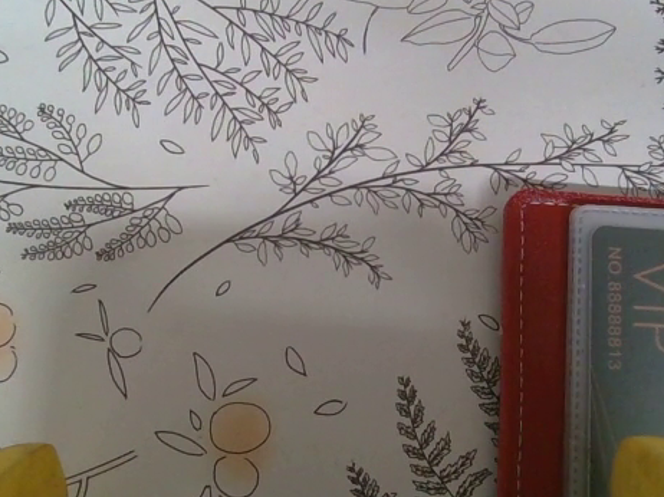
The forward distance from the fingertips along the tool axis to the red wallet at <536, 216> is 4.0 cm.
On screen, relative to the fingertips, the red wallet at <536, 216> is higher.
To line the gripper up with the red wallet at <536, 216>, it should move 4.1 cm to the right and 2.9 cm up.
